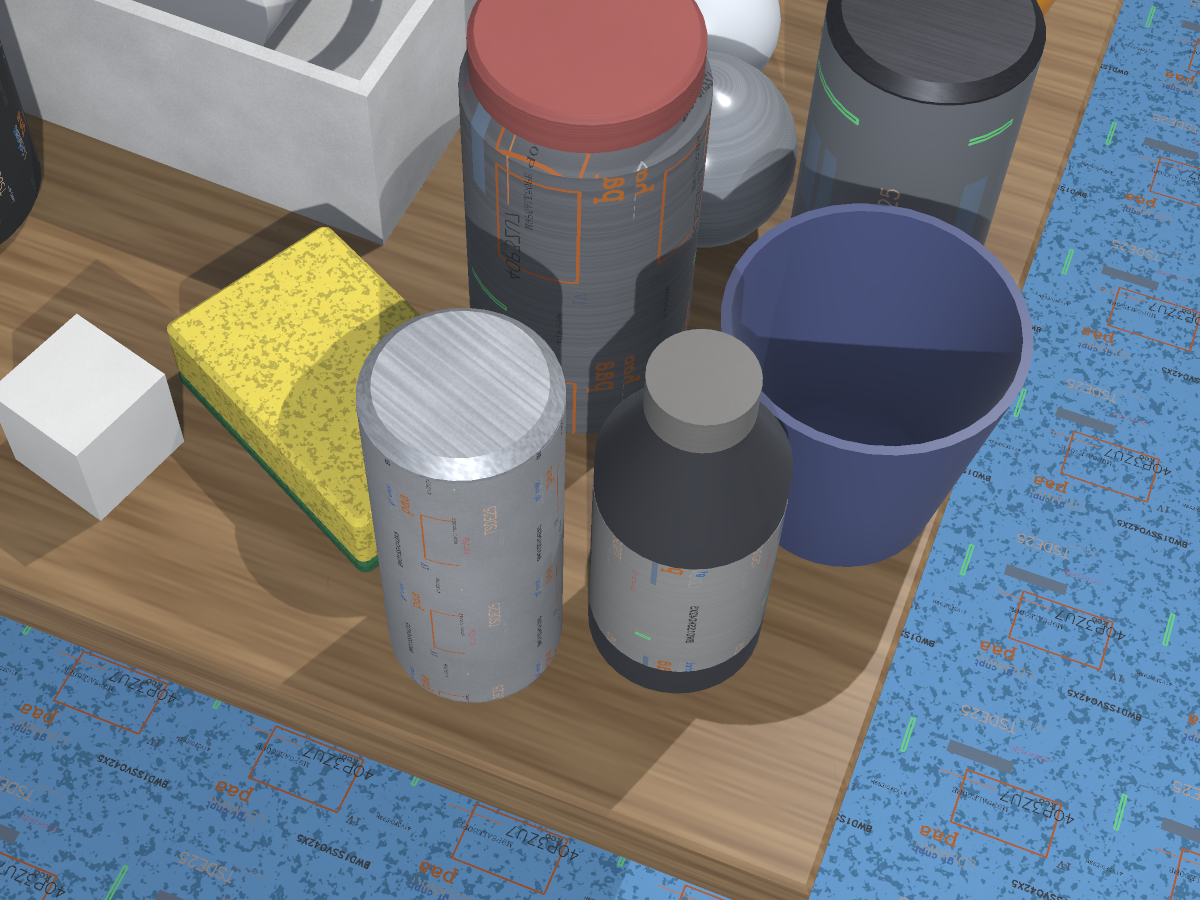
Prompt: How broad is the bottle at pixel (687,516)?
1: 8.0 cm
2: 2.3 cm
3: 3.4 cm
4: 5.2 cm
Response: 4

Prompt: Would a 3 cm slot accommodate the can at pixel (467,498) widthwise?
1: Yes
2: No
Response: 2

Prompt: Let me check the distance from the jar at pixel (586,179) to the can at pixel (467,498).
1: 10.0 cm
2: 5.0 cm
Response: 1

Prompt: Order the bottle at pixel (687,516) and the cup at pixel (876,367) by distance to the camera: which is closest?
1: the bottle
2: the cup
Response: 1

